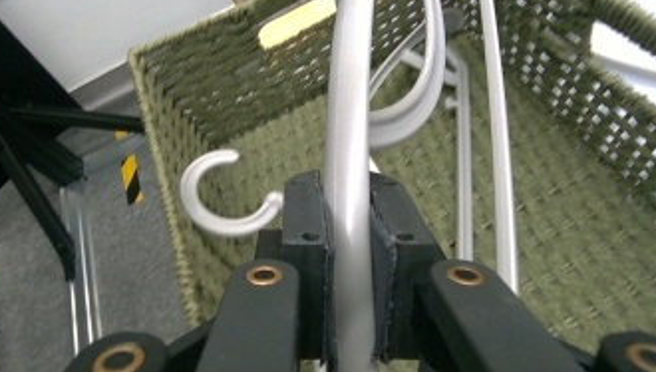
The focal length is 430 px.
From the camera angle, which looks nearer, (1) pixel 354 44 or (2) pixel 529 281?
(1) pixel 354 44

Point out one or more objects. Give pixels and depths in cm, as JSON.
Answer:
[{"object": "basket", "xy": [591, 174], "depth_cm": 29.4}]

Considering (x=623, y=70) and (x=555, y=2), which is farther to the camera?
(x=623, y=70)

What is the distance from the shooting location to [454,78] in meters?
0.343

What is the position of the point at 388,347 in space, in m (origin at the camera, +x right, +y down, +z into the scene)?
(0.011, 0.031, 0.084)

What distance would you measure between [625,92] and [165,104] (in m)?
0.287

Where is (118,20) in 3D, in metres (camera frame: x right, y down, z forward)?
(-0.637, -0.501, 1.250)

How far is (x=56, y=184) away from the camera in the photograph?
3.866 ft

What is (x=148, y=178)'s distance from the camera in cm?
117.7

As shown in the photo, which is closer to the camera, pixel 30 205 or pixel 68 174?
pixel 30 205

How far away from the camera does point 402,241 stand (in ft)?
0.266

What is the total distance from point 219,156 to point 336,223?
0.194 metres

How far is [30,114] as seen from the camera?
104.7cm

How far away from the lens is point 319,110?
0.373 metres

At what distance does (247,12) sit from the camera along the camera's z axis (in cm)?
30.3

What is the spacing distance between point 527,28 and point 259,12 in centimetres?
18.5

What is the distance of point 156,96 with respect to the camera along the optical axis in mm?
291

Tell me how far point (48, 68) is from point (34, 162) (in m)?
0.330
